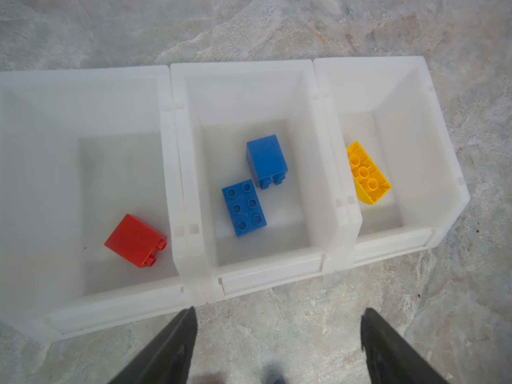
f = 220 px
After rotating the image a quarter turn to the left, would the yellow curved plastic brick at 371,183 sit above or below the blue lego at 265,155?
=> above
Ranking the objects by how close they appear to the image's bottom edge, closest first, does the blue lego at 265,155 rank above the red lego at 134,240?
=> no
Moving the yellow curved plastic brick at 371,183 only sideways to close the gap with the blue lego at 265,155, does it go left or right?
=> left
